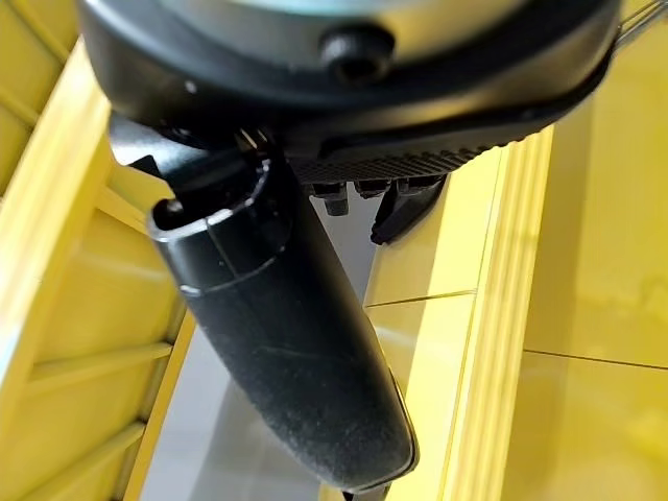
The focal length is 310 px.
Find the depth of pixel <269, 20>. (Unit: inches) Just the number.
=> 1.7
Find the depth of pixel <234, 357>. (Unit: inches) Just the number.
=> 2.6
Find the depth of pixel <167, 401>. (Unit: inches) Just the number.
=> 25.1
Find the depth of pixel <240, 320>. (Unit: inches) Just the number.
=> 2.4
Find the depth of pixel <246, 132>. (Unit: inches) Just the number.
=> 2.2
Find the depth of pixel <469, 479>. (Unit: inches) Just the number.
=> 10.5
